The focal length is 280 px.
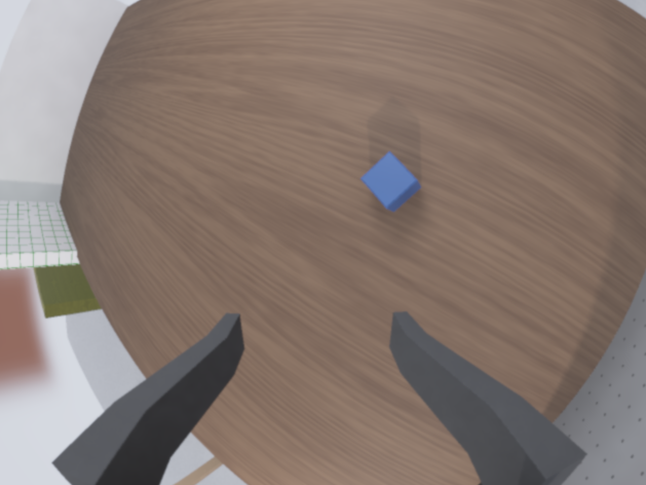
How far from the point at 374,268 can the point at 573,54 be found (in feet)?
1.201

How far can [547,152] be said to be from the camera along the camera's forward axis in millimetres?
210

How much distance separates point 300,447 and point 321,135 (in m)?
0.448

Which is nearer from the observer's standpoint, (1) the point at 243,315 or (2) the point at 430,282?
(2) the point at 430,282

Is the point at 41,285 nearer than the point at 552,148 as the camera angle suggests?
No

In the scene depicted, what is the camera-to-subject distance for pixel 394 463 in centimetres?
28.4

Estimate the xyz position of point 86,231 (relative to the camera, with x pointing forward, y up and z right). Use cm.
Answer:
(70.7, 3.7, -80.4)

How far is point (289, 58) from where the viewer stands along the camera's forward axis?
1.115ft

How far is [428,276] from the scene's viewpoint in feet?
0.891

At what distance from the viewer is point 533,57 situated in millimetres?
202

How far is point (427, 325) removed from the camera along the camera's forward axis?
0.892ft

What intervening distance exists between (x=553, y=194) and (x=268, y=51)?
42.8cm

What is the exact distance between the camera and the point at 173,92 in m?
0.466

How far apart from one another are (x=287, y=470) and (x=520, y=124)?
596 millimetres

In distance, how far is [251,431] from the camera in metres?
0.390

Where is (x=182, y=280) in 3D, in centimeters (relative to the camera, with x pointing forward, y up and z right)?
(44.3, -6.6, -24.7)

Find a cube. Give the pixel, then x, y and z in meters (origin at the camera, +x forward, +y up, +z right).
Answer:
[390, 182], at (0.248, 0.056, 0.063)

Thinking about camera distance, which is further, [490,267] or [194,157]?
[194,157]
